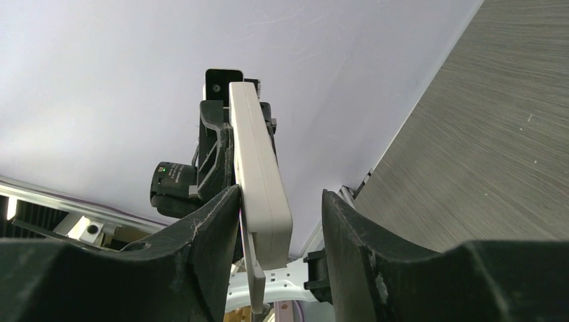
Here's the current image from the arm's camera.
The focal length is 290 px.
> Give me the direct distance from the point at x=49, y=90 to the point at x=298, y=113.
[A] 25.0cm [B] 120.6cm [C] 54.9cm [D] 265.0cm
C
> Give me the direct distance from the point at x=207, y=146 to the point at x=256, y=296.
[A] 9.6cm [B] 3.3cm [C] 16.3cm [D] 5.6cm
C
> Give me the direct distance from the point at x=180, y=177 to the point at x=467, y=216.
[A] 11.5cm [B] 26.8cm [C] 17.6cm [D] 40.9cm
D
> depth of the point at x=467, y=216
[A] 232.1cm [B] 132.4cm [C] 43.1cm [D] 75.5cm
C
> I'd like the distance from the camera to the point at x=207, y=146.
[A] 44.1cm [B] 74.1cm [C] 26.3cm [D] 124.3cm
C
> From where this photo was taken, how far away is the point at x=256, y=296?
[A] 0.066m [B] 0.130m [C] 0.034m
B
